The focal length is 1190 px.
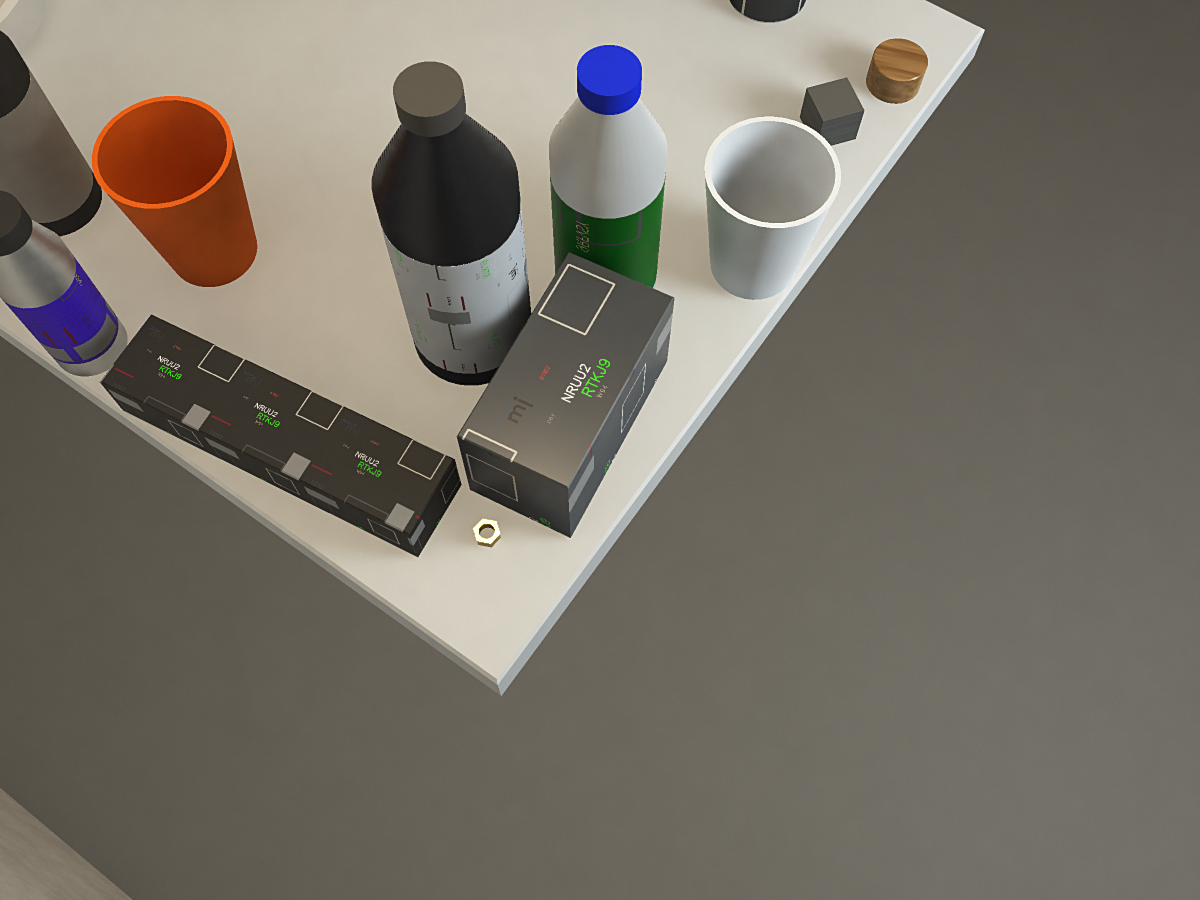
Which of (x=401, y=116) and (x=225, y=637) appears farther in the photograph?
(x=225, y=637)

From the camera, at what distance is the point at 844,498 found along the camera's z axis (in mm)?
1465

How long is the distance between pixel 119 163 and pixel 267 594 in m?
0.837

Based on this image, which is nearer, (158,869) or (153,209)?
(153,209)

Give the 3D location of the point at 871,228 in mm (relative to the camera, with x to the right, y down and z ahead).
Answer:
(371, -303, 1628)

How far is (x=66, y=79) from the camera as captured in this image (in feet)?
2.534

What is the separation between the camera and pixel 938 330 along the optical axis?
1563 mm

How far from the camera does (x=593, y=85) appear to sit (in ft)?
1.774

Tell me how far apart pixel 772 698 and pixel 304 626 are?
1.807 feet

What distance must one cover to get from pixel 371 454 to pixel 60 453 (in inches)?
40.26

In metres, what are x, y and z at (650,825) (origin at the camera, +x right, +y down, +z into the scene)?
(0.055, 0.412, 1.306)

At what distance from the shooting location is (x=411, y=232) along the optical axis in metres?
0.550

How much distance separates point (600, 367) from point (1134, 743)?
40.34 inches

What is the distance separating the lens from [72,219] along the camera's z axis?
2.349 ft

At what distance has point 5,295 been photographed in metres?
0.605

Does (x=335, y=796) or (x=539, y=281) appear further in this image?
(x=335, y=796)

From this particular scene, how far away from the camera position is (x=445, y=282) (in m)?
0.582

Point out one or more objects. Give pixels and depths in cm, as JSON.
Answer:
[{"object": "block", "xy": [833, 111], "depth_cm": 73.0}, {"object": "cup", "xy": [173, 168], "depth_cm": 68.7}]
